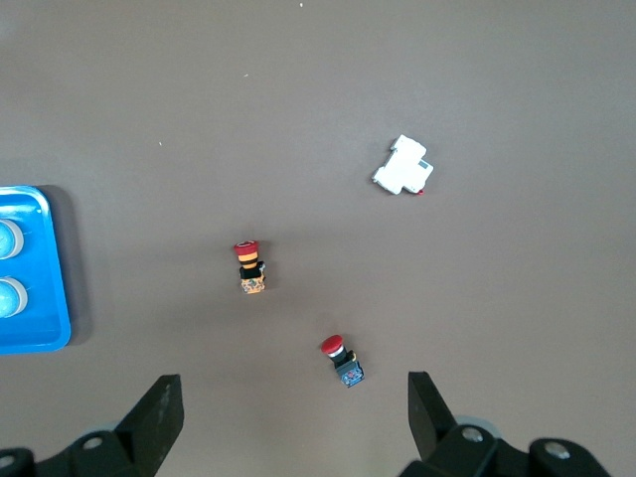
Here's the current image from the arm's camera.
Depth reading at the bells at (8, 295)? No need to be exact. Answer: approx. 60 cm
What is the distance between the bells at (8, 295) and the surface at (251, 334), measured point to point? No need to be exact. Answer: approx. 38 cm
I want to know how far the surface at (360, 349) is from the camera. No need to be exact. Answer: approx. 63 cm
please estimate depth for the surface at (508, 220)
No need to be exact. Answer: approx. 59 cm
